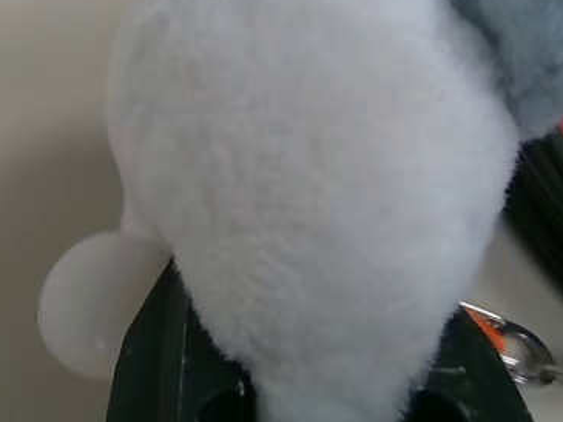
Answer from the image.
distance camera to point (227, 264) - 6 cm.
distance camera to the grey plush charm at (316, 191) - 6 cm.
distance camera to point (381, 305) - 6 cm.
distance camera to point (383, 42) - 6 cm.
distance camera to point (327, 59) - 6 cm.
